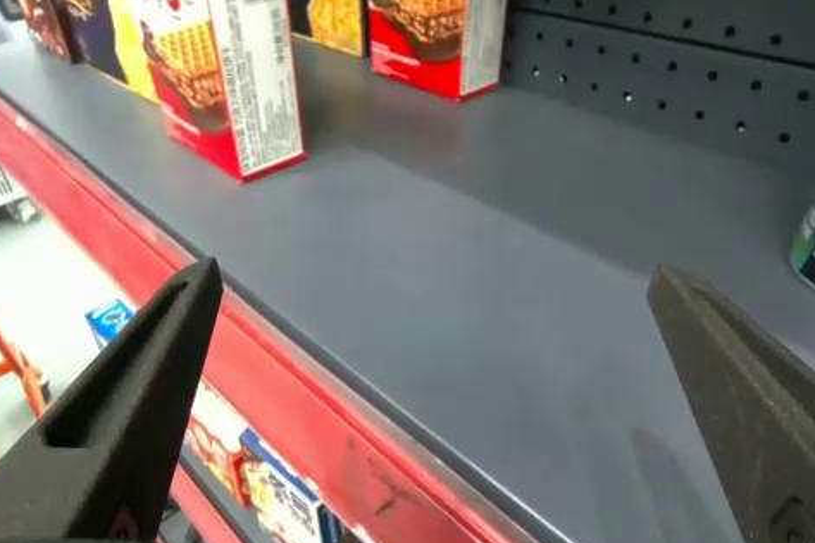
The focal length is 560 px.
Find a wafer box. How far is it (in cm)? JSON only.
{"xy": [438, 23], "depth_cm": 41.5}
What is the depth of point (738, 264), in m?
0.279
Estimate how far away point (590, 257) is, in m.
0.285
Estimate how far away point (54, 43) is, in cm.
50.5
